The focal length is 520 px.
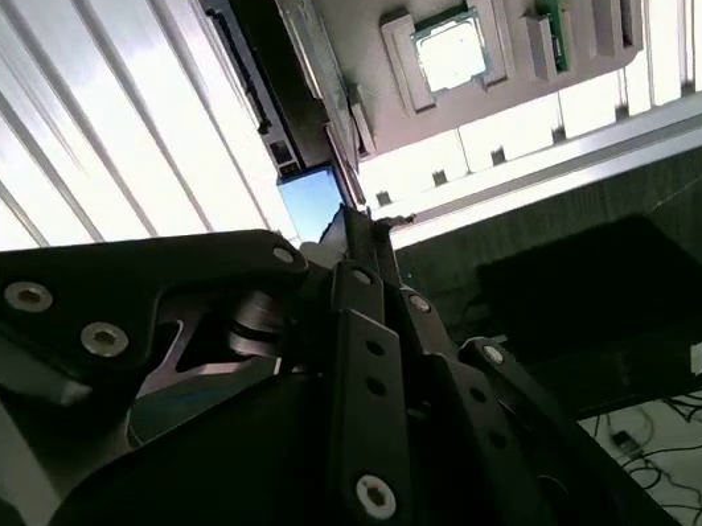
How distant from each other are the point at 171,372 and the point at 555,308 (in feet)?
3.822

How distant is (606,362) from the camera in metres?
1.057

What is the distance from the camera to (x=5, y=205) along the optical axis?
1.141ft

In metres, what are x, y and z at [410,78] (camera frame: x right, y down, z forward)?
(0.034, -0.106, 0.304)

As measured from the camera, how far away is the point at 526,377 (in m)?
0.118

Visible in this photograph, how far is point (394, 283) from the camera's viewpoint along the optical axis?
0.132 m

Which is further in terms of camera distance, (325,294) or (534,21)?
(534,21)

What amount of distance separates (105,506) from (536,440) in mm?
80

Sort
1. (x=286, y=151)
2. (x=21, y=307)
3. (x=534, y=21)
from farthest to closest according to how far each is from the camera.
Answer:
1. (x=534, y=21)
2. (x=286, y=151)
3. (x=21, y=307)

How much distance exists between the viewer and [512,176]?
1.170ft

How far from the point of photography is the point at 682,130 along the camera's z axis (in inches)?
13.58

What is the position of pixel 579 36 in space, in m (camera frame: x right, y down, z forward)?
(0.129, -0.128, 0.303)

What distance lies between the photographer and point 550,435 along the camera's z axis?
103 millimetres

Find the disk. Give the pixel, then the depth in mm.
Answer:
[310, 205], 187 mm

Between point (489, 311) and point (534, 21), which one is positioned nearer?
point (534, 21)

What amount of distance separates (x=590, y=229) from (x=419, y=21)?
114.7cm

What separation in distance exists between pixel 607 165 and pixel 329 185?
9.80 inches

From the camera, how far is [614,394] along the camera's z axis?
110.8 centimetres
